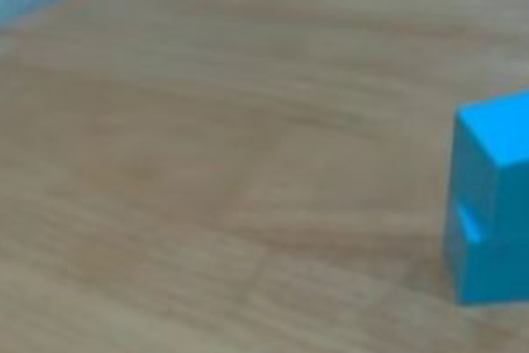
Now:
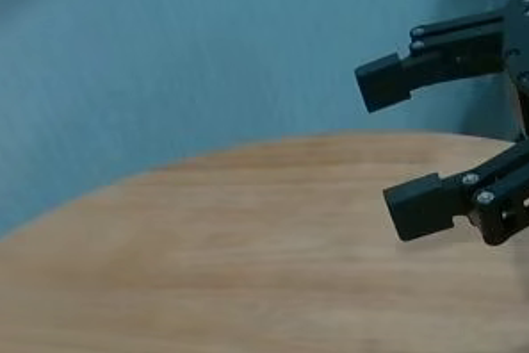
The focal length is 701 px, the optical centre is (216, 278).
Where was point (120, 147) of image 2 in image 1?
out of view
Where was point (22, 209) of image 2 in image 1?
out of view
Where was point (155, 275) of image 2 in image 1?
[308, 13]
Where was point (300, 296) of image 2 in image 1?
[477, 46]
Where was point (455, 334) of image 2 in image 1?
out of view
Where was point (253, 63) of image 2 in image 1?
out of view
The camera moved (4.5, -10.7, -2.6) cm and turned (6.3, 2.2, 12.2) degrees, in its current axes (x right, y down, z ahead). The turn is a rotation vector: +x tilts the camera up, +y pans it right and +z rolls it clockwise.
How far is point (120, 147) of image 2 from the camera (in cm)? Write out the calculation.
Match in image 1: out of view, so can't triangulate
Estimated depth ≈ 61.5 cm
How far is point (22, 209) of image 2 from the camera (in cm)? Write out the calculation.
Match in image 1: out of view, so can't triangulate
Estimated depth ≈ 54.9 cm
